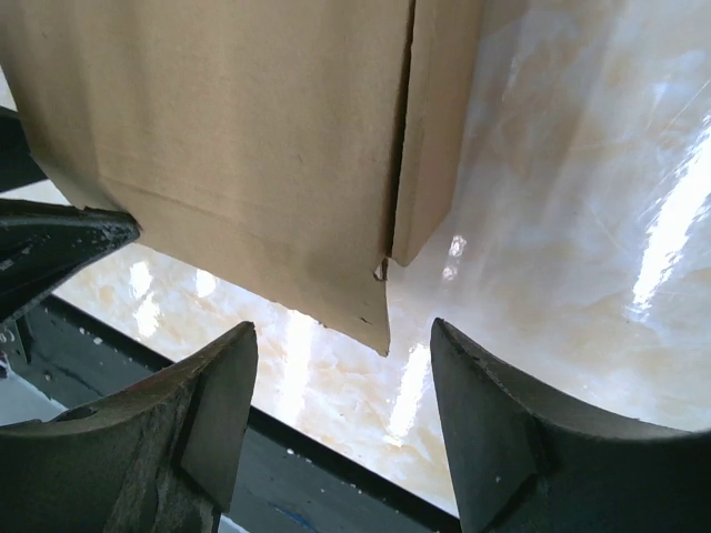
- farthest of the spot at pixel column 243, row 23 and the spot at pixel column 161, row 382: the spot at pixel column 243, row 23
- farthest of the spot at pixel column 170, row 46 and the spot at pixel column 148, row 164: the spot at pixel column 148, row 164
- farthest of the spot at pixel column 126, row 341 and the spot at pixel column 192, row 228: the spot at pixel column 126, row 341
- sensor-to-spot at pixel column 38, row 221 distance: 16.6 cm
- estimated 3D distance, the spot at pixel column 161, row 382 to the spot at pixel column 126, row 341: 28.0 cm
